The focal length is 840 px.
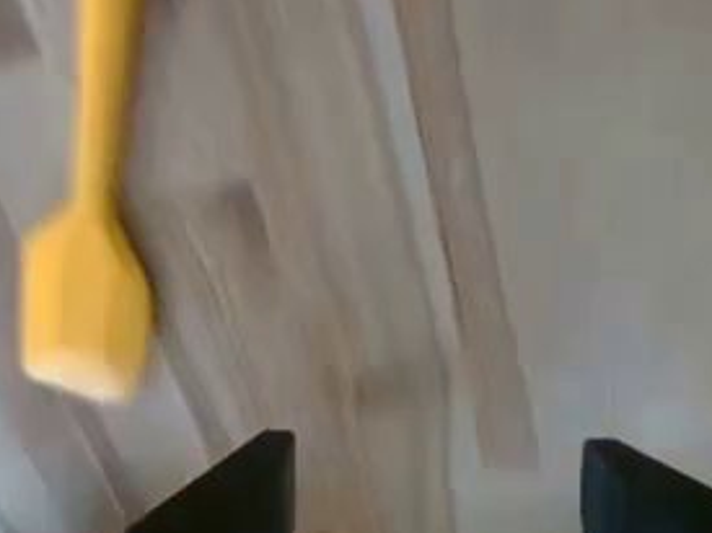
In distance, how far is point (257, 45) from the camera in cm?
19.1

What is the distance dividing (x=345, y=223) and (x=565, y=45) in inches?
2.59

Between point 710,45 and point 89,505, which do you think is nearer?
point 710,45

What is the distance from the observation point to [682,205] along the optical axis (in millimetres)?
186

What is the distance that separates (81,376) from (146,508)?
0.063 m

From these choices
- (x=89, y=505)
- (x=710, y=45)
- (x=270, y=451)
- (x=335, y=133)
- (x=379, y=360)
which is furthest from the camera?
(x=89, y=505)

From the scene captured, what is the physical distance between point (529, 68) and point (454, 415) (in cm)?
9.7

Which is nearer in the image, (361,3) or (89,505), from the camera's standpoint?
(361,3)

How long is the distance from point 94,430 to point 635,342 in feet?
0.553

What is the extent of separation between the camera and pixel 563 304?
0.205 m

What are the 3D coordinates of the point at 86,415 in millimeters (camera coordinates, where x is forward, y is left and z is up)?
(264, 86, -48)

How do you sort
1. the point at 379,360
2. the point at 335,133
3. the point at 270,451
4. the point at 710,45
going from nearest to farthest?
the point at 270,451, the point at 710,45, the point at 335,133, the point at 379,360

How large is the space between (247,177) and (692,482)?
14.3 cm

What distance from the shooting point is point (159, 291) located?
23.2 cm

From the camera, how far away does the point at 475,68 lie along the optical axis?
182 mm

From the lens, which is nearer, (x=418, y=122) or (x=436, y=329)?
(x=418, y=122)

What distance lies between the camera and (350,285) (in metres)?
0.217

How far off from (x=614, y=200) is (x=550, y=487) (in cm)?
9.1

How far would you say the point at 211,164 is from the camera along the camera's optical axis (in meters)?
0.208

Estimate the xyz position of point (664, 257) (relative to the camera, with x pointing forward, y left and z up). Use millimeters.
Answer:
(194, -71, 2)

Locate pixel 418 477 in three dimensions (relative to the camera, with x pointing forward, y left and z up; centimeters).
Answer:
(24.6, -1.8, -6.3)

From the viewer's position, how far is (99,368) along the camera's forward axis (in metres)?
0.242

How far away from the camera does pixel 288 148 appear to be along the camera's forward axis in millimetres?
202
